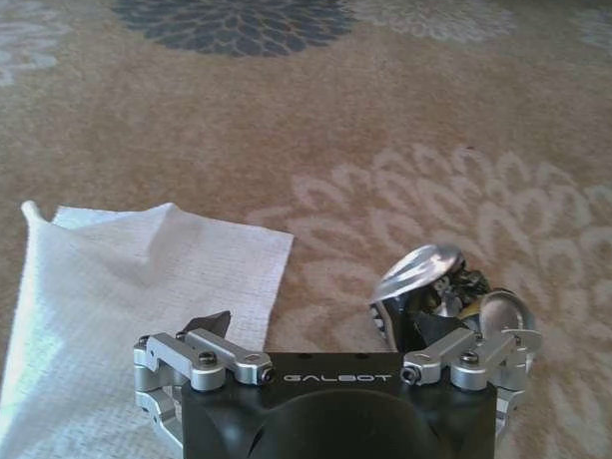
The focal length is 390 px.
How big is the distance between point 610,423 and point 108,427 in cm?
28.0

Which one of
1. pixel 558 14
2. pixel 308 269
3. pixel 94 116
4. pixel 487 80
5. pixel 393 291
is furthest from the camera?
pixel 558 14

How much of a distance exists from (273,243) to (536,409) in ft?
0.653

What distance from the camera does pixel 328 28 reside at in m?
0.592

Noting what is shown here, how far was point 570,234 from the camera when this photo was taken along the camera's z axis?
333mm

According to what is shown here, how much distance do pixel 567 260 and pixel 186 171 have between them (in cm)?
32.8

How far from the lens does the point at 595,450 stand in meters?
0.217

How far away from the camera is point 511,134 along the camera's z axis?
17.15 inches

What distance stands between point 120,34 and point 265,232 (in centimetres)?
40.2

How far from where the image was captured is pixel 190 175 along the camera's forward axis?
34.1 centimetres

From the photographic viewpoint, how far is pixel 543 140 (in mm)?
433

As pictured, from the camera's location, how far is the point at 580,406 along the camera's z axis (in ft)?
0.763

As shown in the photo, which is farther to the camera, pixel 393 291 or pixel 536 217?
pixel 536 217

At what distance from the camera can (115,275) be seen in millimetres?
236

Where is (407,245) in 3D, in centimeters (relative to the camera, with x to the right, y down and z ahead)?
(8.0, 1.3, 30.8)

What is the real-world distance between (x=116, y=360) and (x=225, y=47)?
444 millimetres

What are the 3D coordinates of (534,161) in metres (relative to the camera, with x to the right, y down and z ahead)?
(0.238, -0.071, 0.404)

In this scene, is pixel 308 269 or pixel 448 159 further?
pixel 448 159

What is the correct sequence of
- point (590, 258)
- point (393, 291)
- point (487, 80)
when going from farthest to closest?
point (487, 80), point (590, 258), point (393, 291)

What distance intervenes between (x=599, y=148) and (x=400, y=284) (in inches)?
14.15

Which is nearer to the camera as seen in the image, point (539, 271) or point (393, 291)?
point (393, 291)

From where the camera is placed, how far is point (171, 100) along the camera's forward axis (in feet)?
1.377

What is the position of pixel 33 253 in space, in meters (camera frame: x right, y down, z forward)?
(-0.156, 0.014, 0.221)
